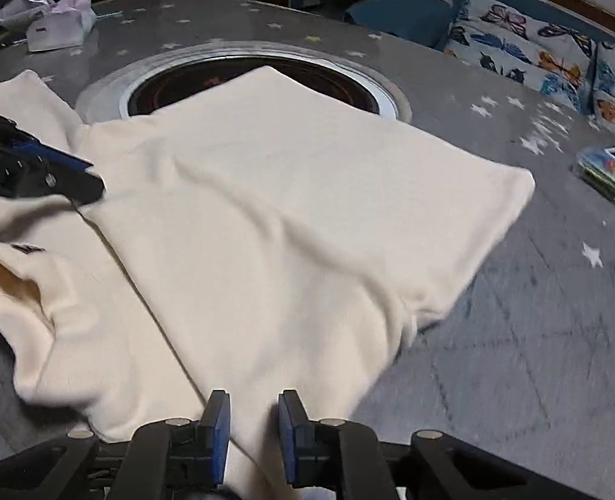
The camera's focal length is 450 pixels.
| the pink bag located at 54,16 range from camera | 47.6 cm. |
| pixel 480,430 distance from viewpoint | 17.8 cm. |
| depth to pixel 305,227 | 23.8 cm. |
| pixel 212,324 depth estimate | 19.4 cm. |
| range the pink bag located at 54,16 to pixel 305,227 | 51.8 cm. |
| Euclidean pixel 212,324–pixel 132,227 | 8.0 cm. |
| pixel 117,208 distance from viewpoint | 24.1 cm. |
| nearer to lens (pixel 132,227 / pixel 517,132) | Pixel 132,227. |
